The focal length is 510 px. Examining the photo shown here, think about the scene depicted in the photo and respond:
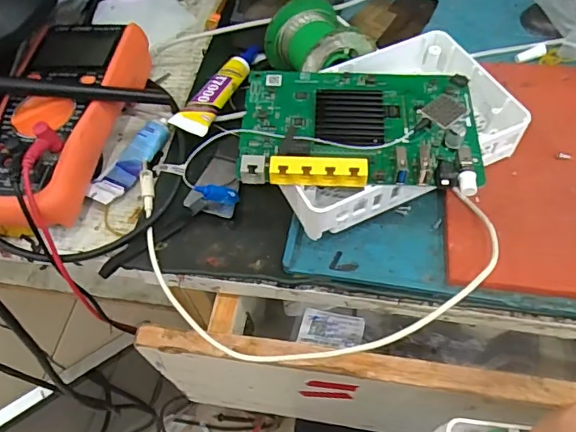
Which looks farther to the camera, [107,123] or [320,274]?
[107,123]

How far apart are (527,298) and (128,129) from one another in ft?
1.064

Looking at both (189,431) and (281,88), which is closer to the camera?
(281,88)

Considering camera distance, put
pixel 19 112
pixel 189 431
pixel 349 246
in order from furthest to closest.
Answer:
pixel 189 431, pixel 19 112, pixel 349 246

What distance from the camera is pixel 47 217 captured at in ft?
1.099

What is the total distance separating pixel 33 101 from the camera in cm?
37.7

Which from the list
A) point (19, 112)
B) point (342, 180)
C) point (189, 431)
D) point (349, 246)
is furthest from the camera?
point (189, 431)

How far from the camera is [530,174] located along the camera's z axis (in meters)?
0.343

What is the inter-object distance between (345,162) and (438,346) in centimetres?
18.0

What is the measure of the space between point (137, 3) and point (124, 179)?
21.9 cm

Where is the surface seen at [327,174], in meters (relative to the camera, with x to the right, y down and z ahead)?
(0.023, -0.024, 0.292)

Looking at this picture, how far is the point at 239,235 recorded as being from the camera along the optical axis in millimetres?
349

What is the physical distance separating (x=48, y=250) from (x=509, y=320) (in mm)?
300

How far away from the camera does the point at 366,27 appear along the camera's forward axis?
45.6 centimetres

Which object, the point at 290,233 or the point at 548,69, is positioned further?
the point at 548,69

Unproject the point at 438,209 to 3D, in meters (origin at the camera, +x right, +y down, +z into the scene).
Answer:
(0.100, -0.004, 0.339)

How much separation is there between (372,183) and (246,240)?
98 millimetres

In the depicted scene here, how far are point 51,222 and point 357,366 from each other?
0.223 metres

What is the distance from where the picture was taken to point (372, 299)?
32.5 centimetres

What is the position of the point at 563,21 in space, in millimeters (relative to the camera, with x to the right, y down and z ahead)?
(212, -150, 389)

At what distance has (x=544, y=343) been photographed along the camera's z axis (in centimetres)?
39.7

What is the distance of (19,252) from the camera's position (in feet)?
1.172

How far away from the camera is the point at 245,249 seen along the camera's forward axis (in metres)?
0.339
